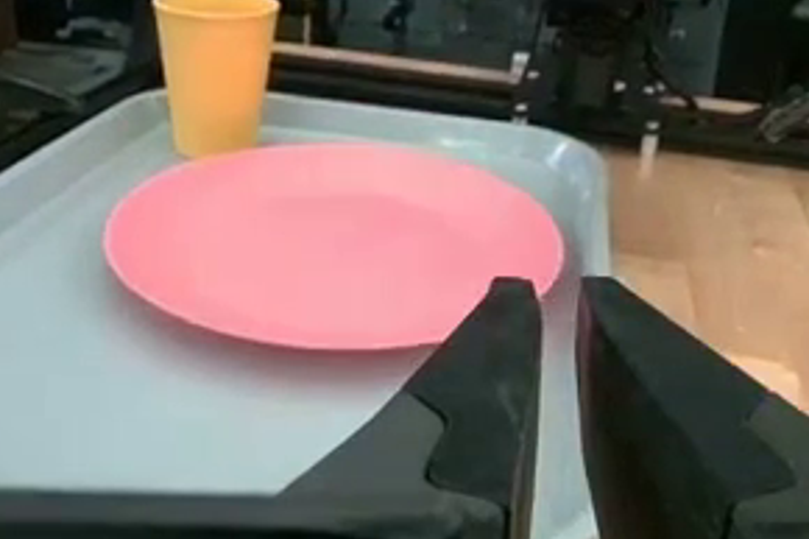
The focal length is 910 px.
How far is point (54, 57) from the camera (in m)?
3.28
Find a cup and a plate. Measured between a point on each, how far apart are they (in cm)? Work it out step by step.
Cup: pixel (213, 71), depth ≈ 58.1 cm
Plate: pixel (330, 244), depth ≈ 51.5 cm
Offset across the image ≈ 13.6 cm
Depth offset = 58.1 - 51.5 = 6.6 cm
Distance = √(offset across the image² + depth offset²) = √(13.6² + 6.6²) = 15.1 cm
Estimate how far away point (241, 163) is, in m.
0.56
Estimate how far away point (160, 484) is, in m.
0.33
